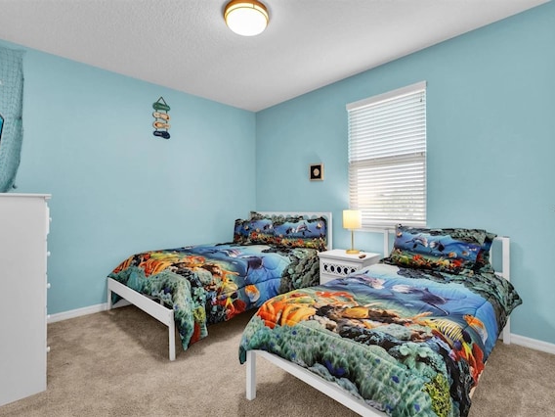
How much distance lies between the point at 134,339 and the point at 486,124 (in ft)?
11.7

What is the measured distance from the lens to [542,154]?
231 centimetres

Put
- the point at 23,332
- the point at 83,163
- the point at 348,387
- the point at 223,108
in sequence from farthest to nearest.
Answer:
1. the point at 223,108
2. the point at 83,163
3. the point at 23,332
4. the point at 348,387

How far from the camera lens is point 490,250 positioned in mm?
2516

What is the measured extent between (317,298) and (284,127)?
3.08m

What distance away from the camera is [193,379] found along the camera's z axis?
76.3 inches

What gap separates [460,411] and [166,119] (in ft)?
12.7

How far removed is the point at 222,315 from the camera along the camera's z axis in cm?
240

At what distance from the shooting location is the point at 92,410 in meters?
1.65

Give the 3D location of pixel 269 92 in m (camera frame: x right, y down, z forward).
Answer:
(-0.11, -1.57, 3.96)

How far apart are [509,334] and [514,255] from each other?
0.65 metres

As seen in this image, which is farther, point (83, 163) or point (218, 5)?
point (83, 163)

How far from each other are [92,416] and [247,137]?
12.8ft

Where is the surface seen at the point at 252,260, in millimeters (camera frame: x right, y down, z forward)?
(-245, 508, 2858)

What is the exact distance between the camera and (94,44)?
8.98ft

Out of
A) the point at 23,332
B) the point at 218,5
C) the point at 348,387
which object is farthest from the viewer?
the point at 218,5

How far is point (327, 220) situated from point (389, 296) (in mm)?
2005

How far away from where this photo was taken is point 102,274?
10.6 ft

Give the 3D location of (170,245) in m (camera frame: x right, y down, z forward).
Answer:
(-1.39, 0.47, 3.80)

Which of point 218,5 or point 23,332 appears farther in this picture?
point 218,5

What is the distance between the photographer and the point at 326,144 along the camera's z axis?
380 cm

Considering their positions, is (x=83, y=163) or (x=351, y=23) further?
(x=83, y=163)

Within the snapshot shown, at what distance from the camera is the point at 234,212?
178 inches
